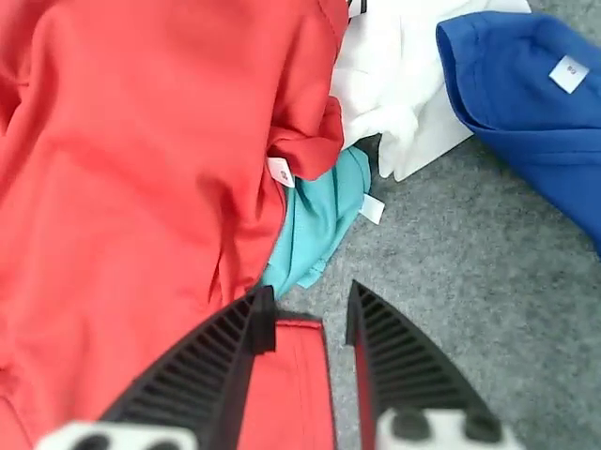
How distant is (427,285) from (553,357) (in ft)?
0.270

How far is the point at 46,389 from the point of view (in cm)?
23.3

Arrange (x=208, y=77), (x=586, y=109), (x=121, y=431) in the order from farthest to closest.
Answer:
(x=586, y=109) → (x=208, y=77) → (x=121, y=431)

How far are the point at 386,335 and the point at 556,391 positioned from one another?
0.199 m

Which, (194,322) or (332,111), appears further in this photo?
(194,322)

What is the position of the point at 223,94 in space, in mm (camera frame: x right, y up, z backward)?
(-28, 49, -156)

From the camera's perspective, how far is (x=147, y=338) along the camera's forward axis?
225mm

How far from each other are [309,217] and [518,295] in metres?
0.127

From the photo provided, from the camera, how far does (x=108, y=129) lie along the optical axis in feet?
0.557

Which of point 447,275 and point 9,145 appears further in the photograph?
point 447,275

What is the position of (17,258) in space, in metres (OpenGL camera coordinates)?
(-0.148, -0.016, -0.222)

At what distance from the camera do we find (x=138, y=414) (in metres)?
0.080

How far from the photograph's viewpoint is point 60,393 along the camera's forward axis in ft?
0.765

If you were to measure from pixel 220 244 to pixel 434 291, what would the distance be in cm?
12.4

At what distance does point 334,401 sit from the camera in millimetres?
251

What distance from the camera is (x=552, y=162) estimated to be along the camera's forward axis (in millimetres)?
207

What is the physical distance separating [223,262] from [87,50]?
4.16 inches

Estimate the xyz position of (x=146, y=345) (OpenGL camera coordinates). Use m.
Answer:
(-0.082, -0.063, -0.226)

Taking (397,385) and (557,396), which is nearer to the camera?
(397,385)

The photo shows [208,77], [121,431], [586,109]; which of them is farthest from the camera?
[586,109]

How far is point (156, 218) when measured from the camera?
0.640 feet

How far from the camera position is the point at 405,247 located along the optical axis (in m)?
0.239

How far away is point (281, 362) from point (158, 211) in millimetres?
114
